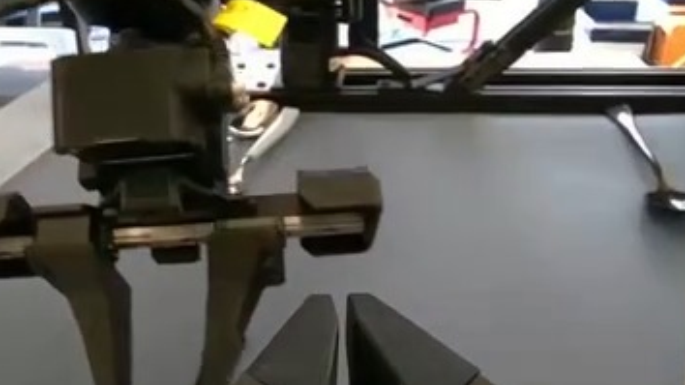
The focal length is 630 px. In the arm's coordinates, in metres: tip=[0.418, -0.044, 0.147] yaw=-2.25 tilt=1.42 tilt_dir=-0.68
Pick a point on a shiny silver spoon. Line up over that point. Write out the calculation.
Shiny silver spoon: pixel (670, 200)
Where the gripper would land: below the image
Gap right in the image: about 0.239 m
Gap up in the image: about 0.270 m
Image right, in the arm's axes = (cos(yaw), sin(yaw)) = (cos(-2.25), sin(-2.25)) = (-0.628, -0.778)
Image up, in the arm's axes = (-sin(yaw), cos(yaw)) = (0.778, -0.628)
Move = gap right * image right + gap up * image up = 0.239 * (-0.628, -0.778) + 0.270 * (0.778, -0.628) = (0.060, -0.356) m
Target = tip + move = (0.418, -0.044) + (0.060, -0.356) = (0.478, -0.400) m
Distance to move = sqrt(0.060^2 + (-0.356)^2) = 0.361 m
Lined up before moving (within 0.02 m)? 0.361 >= 0.02, so no
